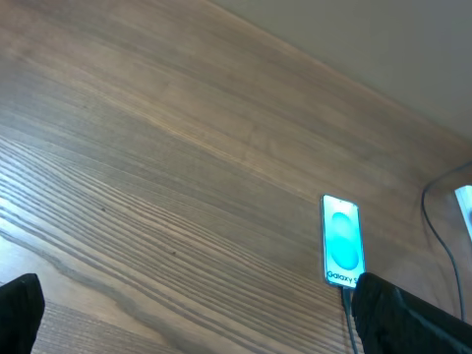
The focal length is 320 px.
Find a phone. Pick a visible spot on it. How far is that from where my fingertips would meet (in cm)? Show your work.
Where the fingertips would meet: at (197, 290), depth ≈ 9.5 cm
Phone: at (344, 261), depth ≈ 47.7 cm
Ahead = object depth - fingertip depth = 47.7 - 9.5 = 38.2 cm
Right of the fingertips ≈ 21.7 cm
Down from the fingertips ≈ 9.1 cm
Total distance = √(ahead² + right² + down²) = √(38.2² + 21.7² + 9.1²) = 44.9 cm
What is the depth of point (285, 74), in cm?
65.5
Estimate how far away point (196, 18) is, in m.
0.643
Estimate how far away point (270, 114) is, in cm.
58.2
